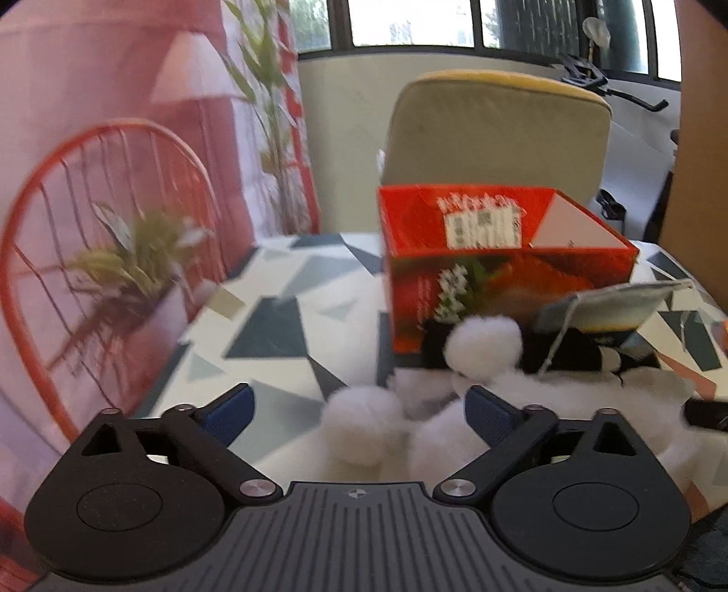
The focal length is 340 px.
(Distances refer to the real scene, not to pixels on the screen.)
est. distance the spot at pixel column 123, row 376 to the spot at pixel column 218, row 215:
32.3 centimetres
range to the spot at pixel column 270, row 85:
65.8 centimetres
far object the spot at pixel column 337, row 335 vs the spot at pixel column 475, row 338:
The spot at pixel column 337, row 335
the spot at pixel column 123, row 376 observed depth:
34.2 centimetres
